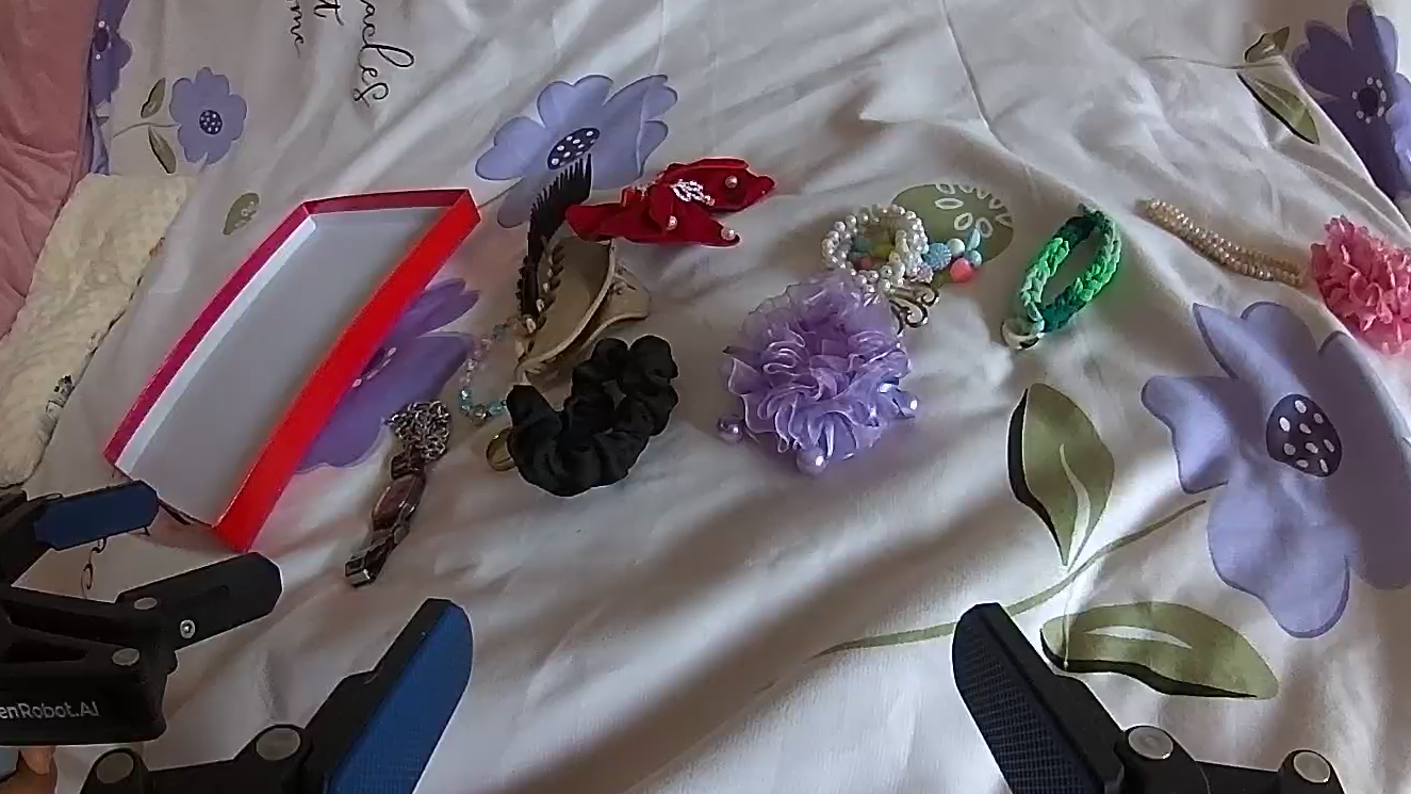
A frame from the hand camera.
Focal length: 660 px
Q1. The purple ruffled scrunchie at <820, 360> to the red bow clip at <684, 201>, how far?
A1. 6.0 inches

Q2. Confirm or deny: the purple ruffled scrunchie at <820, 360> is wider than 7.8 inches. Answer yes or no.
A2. no

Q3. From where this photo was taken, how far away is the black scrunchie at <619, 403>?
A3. 10.7 inches

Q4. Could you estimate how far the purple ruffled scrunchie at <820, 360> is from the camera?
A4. 9.7 inches

